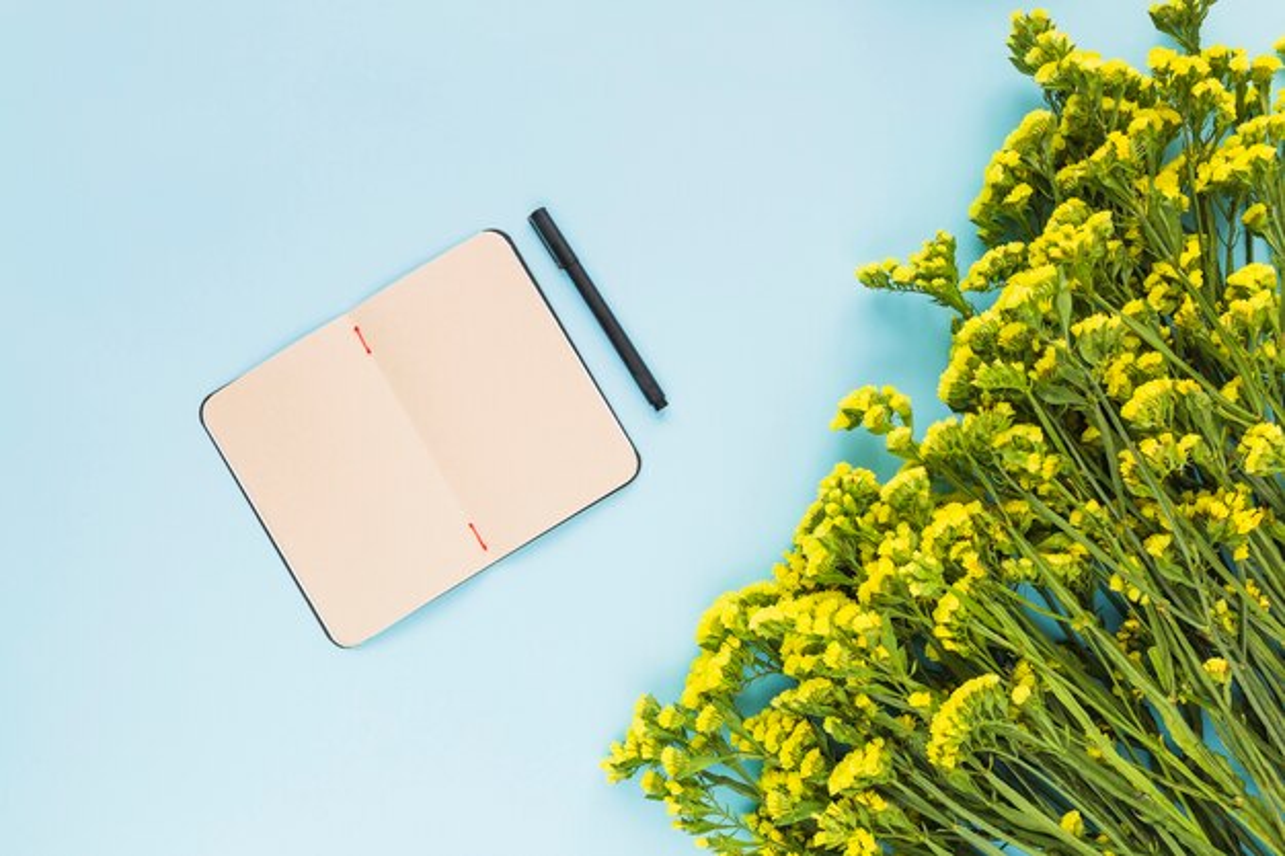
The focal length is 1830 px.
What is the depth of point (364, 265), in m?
0.991
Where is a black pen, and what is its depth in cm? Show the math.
Pixel: (596, 304)
Edges: (536, 210), (664, 407)
Size in pixels = √((664 - 536)² + (407 - 210)²) = 235 px
True size ≈ 12.5 cm
Depth = focal length · true size / size in pixels = 1830 · 12.5 / 235 = 97.3 cm
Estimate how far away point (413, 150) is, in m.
0.995
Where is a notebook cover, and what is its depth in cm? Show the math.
Pixel: (419, 438)
Edges: (267, 532), (571, 343)
Size in pixels = √((571 - 267)² + (532 - 343)²) = 358 px
True size ≈ 19.0 cm
Depth = focal length · true size / size in pixels = 1830 · 19.0 / 358 = 97.1 cm
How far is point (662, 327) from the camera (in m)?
0.981
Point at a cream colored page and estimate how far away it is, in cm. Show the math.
Pixel: (343, 481)
Edges: (274, 358), (413, 608)
Size in pixels = √((413 - 274)² + (608 - 358)²) = 286 px
True size ≈ 15.2 cm
Depth = focal length · true size / size in pixels = 1830 · 15.2 / 286 = 97.3 cm
